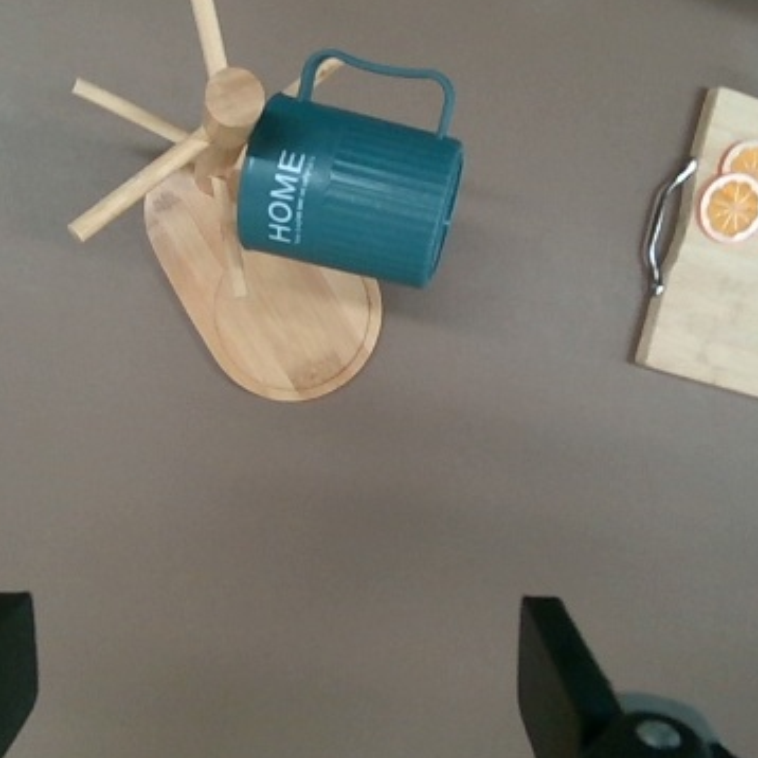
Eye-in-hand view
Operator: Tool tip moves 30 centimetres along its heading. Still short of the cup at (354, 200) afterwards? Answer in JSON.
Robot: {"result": false}
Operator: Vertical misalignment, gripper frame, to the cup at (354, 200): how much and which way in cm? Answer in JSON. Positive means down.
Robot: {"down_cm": -11}
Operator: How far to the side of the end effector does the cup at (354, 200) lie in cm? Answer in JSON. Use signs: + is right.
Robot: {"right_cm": 2}
